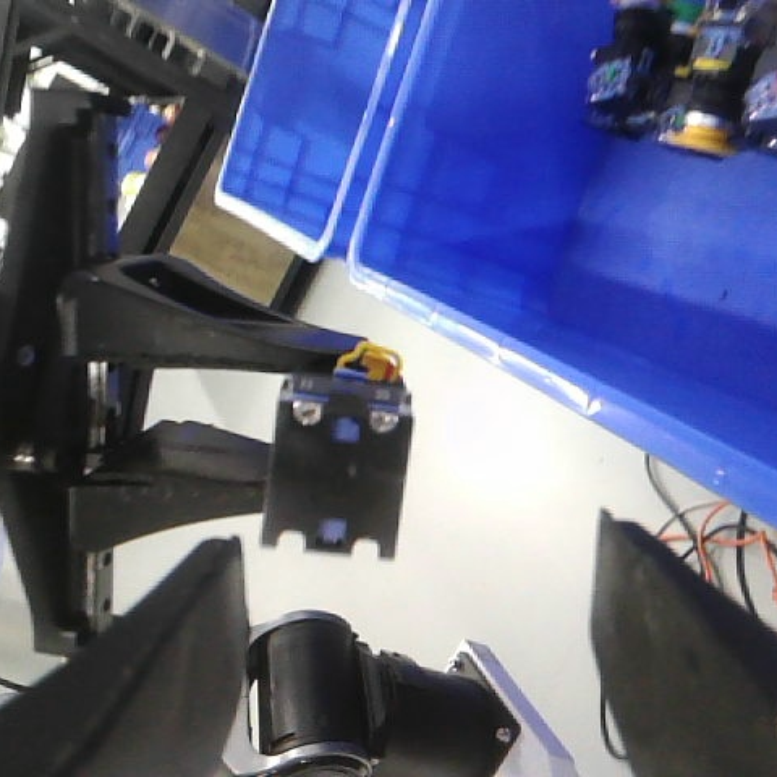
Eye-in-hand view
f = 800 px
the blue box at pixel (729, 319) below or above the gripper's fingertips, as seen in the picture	above
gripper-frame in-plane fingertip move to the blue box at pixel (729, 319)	17.7 cm to the right and 6.0 cm down
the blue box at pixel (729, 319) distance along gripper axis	33.4 cm
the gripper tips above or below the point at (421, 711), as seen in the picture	above
